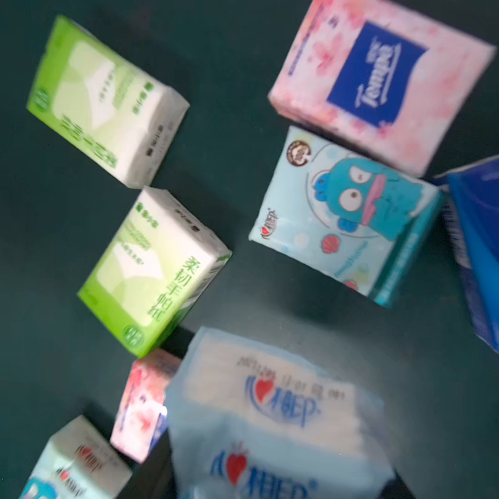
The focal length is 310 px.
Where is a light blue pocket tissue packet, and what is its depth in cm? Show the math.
Position in the image: (276, 439)
Opposite edges: (168, 433), (381, 433)
Span in the image = 381 − 168 = 213 px
Physical span ≈ 4.6 cm
Distance from the camera = focal length × physical span ÷ span in the image = 310 × 4.6 ÷ 213 = 6.7 cm
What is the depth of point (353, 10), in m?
0.130
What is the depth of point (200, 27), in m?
0.176
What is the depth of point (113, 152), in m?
0.161
